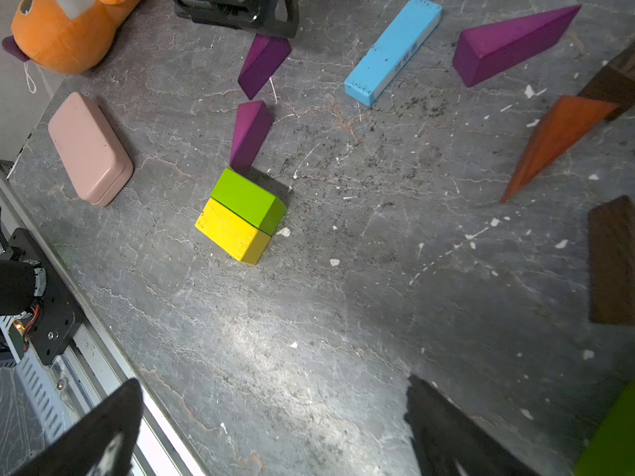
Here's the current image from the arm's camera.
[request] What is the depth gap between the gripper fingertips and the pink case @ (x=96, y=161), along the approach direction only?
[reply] ~25.7 centimetres.
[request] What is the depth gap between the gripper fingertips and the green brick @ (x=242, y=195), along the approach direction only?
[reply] ~16.0 centimetres.
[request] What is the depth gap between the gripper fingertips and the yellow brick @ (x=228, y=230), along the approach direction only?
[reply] ~14.5 centimetres.
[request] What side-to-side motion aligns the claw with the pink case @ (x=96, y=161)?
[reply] Left by 22.0 centimetres.
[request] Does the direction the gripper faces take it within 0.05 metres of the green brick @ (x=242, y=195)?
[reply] Yes.
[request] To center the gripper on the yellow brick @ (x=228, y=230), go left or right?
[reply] Left.
